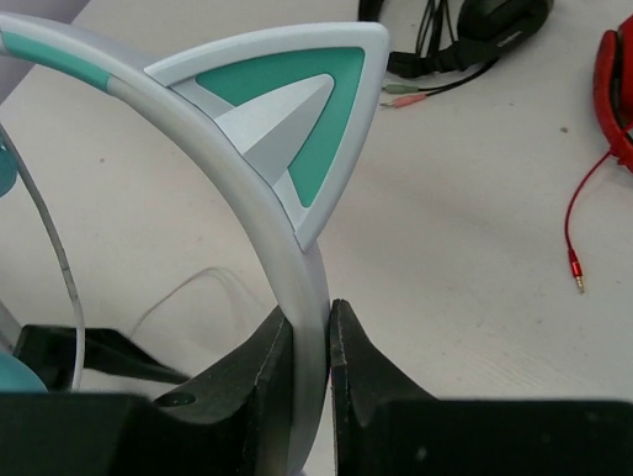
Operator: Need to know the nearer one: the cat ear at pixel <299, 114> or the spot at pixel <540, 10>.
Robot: cat ear at pixel <299, 114>
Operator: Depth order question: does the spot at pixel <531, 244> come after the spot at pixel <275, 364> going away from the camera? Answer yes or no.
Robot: yes
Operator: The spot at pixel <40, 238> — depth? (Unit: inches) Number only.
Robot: 23.9
